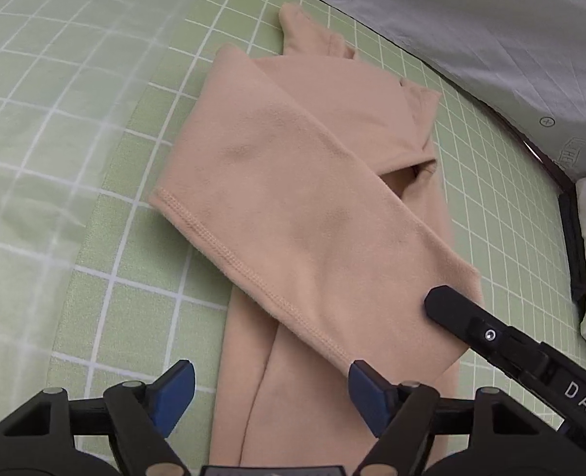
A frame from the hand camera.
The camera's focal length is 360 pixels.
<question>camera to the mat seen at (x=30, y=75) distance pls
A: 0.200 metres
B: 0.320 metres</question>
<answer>A</answer>
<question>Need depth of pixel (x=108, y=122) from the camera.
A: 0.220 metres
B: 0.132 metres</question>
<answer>A</answer>
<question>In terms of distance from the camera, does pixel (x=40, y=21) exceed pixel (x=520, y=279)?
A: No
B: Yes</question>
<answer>A</answer>
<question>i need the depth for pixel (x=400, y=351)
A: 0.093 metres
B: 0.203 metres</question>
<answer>B</answer>
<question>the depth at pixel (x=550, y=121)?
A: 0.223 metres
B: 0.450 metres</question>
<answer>B</answer>
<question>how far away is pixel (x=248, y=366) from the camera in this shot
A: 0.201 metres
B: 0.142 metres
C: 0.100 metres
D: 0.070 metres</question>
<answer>A</answer>
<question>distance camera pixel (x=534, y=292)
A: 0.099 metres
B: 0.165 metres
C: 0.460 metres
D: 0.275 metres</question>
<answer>C</answer>
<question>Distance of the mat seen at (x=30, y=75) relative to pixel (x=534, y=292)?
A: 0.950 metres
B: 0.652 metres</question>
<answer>B</answer>
